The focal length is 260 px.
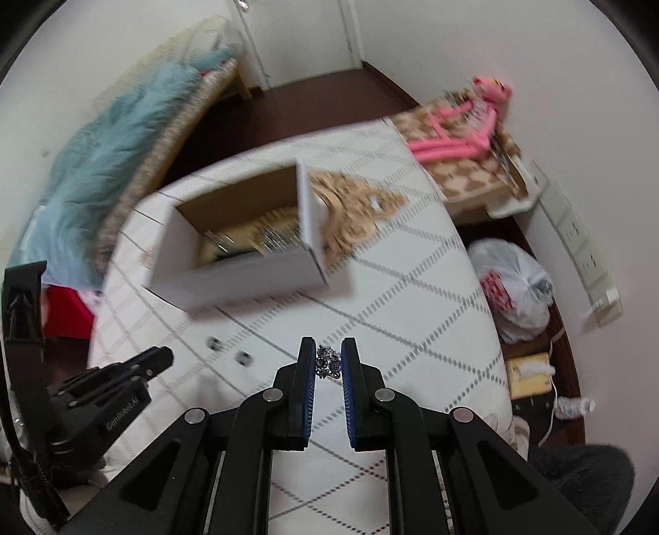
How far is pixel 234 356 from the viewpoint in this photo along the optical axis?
23.3 cm

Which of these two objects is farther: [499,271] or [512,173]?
[512,173]

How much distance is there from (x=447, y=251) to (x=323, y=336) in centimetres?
15.2

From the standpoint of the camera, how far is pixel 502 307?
46.5cm

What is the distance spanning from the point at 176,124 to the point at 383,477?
3.883 ft

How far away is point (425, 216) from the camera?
0.899 feet

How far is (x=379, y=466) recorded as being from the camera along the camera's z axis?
158 millimetres

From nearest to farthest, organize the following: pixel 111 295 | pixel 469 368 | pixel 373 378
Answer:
pixel 373 378
pixel 469 368
pixel 111 295

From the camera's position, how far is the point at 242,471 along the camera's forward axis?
0.134 ft

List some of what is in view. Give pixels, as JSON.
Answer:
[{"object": "dark filigree pendant", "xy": [330, 363]}]

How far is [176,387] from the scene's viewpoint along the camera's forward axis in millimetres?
224

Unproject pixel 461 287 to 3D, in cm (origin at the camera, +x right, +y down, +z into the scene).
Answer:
(12.8, 1.8, 22.4)

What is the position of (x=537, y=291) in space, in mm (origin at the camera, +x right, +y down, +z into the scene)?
(494, 50, 455)

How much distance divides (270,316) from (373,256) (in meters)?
0.121

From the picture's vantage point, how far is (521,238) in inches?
24.88

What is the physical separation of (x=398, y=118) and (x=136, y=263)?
0.875 meters

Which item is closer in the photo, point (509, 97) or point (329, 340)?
point (329, 340)

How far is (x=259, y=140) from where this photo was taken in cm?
134.9
